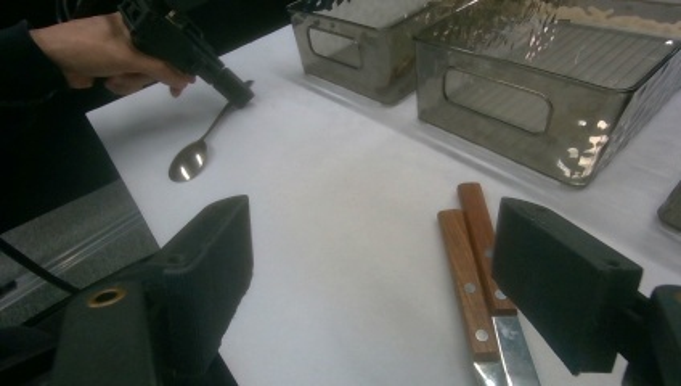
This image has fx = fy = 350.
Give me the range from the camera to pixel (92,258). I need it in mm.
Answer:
From where the picture was taken, pixel (92,258) is about 1158 millimetres away.
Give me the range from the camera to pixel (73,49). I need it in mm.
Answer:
From where the picture was taken, pixel (73,49) is about 305 millimetres away.
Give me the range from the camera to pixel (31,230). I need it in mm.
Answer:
From where the picture was taken, pixel (31,230) is about 1284 millimetres away.
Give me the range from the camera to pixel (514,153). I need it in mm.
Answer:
From where the picture was taken, pixel (514,153) is about 260 millimetres away.
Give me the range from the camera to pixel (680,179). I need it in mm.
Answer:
From where the picture was taken, pixel (680,179) is about 231 millimetres away.
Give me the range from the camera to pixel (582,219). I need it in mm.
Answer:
From where the picture was taken, pixel (582,219) is about 222 millimetres away.
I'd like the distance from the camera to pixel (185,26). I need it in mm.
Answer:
The distance between the lens and pixel (185,26) is 335 millimetres.
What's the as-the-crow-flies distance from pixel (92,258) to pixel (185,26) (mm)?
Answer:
The Euclidean distance from pixel (92,258) to pixel (185,26) measures 1131 millimetres.
